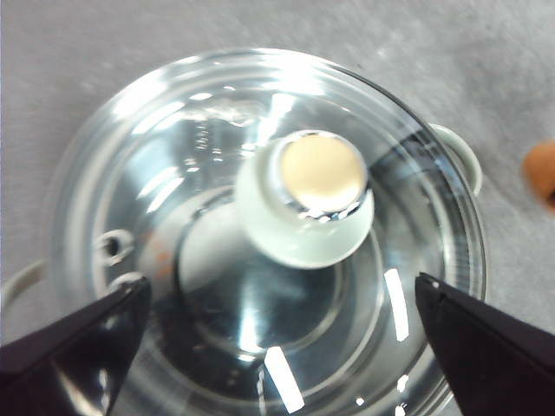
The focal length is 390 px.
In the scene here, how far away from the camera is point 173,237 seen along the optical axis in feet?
0.931

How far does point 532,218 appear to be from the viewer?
428 mm

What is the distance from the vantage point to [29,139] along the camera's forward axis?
0.354 meters

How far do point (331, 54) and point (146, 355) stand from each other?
1.272ft

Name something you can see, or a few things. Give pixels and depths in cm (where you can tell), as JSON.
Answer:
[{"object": "pale green knob", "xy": [323, 178], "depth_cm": 17.1}, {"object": "lid", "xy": [261, 235], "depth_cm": 18.0}, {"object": "potato", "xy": [542, 172]}]

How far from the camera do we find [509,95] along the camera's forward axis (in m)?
0.498

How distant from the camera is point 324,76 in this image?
0.270 meters

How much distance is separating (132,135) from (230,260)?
0.395 ft

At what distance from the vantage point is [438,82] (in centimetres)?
48.2

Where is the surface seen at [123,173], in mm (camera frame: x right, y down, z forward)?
(-94, -20, 232)

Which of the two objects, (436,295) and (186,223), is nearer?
(436,295)

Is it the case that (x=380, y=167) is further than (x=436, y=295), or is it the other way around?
(x=380, y=167)

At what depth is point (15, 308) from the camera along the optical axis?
11.86 inches

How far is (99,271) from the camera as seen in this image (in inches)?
7.94

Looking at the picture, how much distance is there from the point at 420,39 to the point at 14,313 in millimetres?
523

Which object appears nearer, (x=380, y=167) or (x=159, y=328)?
(x=159, y=328)

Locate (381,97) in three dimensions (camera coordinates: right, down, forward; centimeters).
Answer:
(6.8, -7.7, 27.3)

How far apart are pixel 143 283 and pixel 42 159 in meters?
0.290
